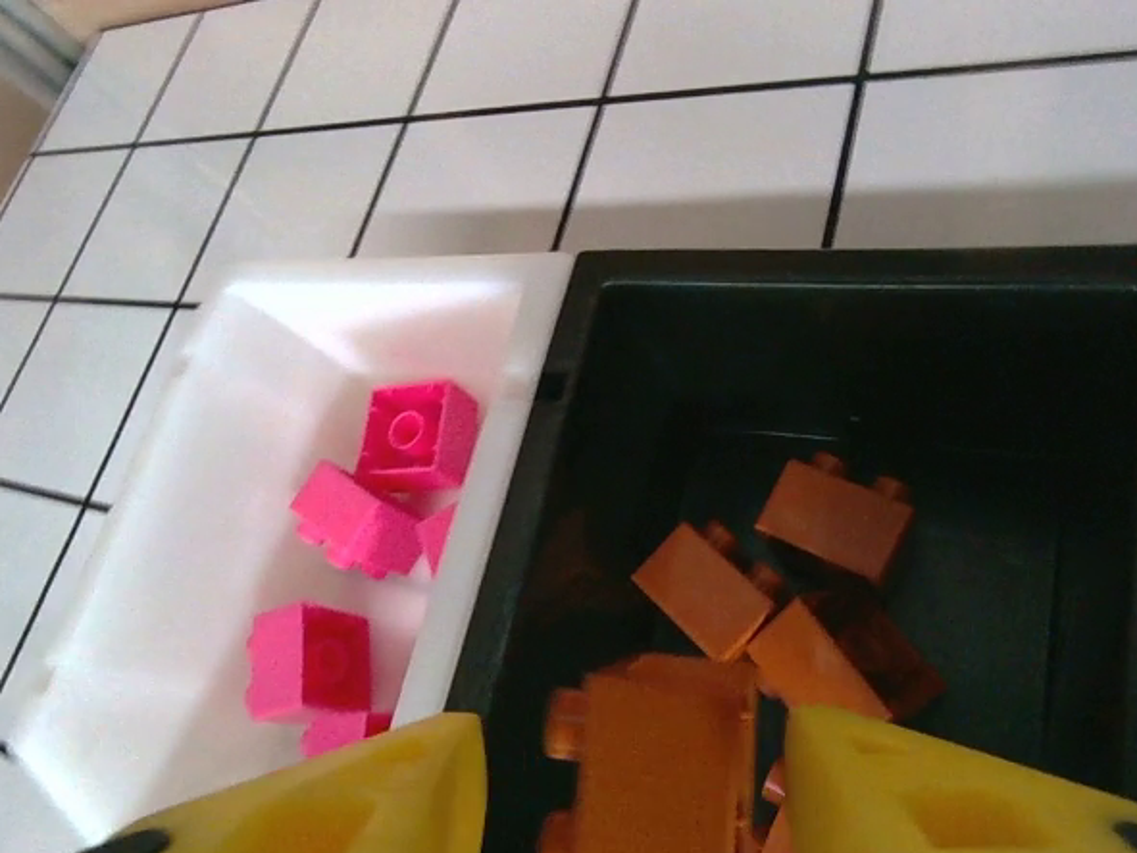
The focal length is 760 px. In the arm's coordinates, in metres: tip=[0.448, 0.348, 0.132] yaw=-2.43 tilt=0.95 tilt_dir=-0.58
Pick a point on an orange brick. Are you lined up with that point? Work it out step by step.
Orange brick: at (658, 819)
Spot straight below the gripper: (654, 755)
Offset right in the image ≈ -0.001 m
Offset up in the image ≈ -0.007 m
Image right, in the arm's axes = (cos(yaw), sin(yaw)) = (cos(-2.43), sin(-2.43)) = (-0.757, -0.653)
Image up, in the arm's axes = (-sin(yaw), cos(yaw)) = (0.653, -0.757)
Move = offset right × image right + offset up × image up = -0.001 × (-0.757, -0.653) + (-0.007) × (0.653, -0.757) = (-0.004, 0.006) m
Target = tip + move = (0.448, 0.348) + (-0.004, 0.006) = (0.444, 0.354) m
Distance to move = √((-0.004)² + 0.006²) = 0.007 m
Lined up (within 0.02 m)? 0.007 < 0.02, so yes
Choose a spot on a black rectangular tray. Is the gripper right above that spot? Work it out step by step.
Black rectangular tray: at (866, 309)
Spot straight below the gripper: (654, 755)
Offset right in the image ≈ 0.036 m
Offset up in the image ≈ 0.084 m
Image right, in the arm's axes = (cos(yaw), sin(yaw)) = (cos(-2.43), sin(-2.43)) = (-0.757, -0.653)
Image up, in the arm's axes = (-sin(yaw), cos(yaw)) = (0.653, -0.757)
Move = offset right × image right + offset up × image up = 0.036 × (-0.757, -0.653) + 0.084 × (0.653, -0.757) = (0.028, -0.087) m
Target = tip + move = (0.448, 0.348) + (0.028, -0.087) = (0.476, 0.261) m
Distance to move = √(0.028² + (-0.087)²) = 0.091 m
Lined up (within 0.02 m)? 0.091 ≥ 0.02, so no
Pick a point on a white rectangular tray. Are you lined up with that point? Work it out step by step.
White rectangular tray: at (174, 559)
Spot straight below the gripper: (654, 755)
Offset right in the image ≈ -0.156 m
Offset up in the image ≈ 0.062 m
Image right, in the arm's axes = (cos(yaw), sin(yaw)) = (cos(-2.43), sin(-2.43)) = (-0.757, -0.653)
Image up, in the arm's axes = (-sin(yaw), cos(yaw)) = (0.653, -0.757)
Move = offset right × image right + offset up × image up = -0.156 × (-0.757, -0.653) + 0.062 × (0.653, -0.757) = (0.159, 0.055) m
Target = tip + move = (0.448, 0.348) + (0.159, 0.055) = (0.607, 0.403) m
Distance to move = √(0.159² + 0.055²) = 0.168 m
Lined up (within 0.02 m)? 0.168 ≥ 0.02, so no
